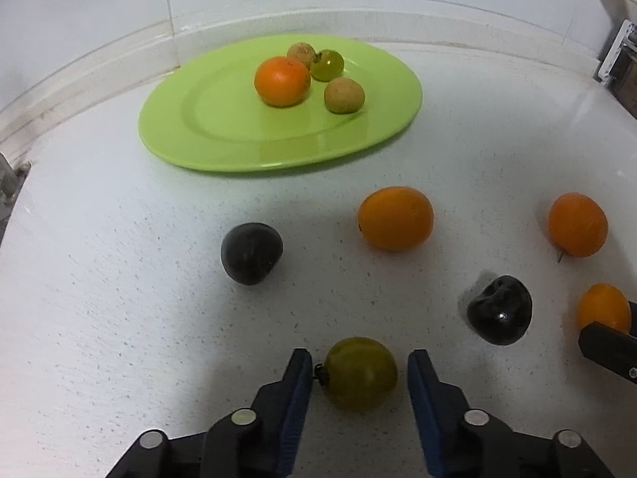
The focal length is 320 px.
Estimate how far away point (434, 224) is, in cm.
17.2
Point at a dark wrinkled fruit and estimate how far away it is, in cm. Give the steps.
Location: (252, 246)
Opposite edges: (229, 276), (269, 226)
Apparent size = √((269 − 229)² + (276 − 226)²) = 64 px
Actual size ≈ 2.8 cm
Depth = focal length × actual size / apparent size = 320 × 2.8 / 64 = 14.0 cm
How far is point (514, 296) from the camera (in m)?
0.124
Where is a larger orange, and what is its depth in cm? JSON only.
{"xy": [280, 80], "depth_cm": 18.3}
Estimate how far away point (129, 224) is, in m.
0.153
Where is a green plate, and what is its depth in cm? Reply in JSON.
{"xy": [206, 118], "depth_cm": 19.5}
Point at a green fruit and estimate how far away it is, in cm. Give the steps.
Location: (358, 373)
Opposite edges: (331, 400), (385, 347)
Apparent size = √((385 − 331)² + (400 − 347)²) = 76 px
Actual size ≈ 2.7 cm
Depth = focal length × actual size / apparent size = 320 × 2.7 / 76 = 11.4 cm
